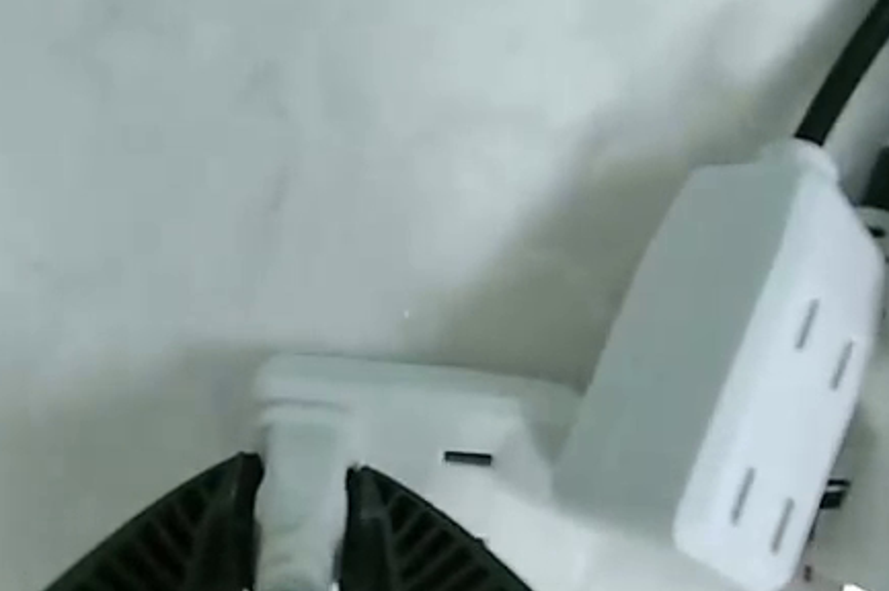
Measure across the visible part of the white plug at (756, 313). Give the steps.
Real size ≈ 5.1 cm
Edge pixels: (666, 544), (820, 150)
Apparent size = √((820 - 666)² + (544 - 150)²) = 423 px
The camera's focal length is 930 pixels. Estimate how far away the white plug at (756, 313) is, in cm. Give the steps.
Depth = focal length · real size / apparent size = 930 · 5.1 / 423 = 11.2 cm
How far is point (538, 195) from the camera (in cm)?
12.2
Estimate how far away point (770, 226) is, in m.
0.11
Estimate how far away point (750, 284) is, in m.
0.11
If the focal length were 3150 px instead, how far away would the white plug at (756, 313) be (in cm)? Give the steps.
Depth = focal length · real size / apparent size = 3150 · 5.1 / 423 = 38.0 cm
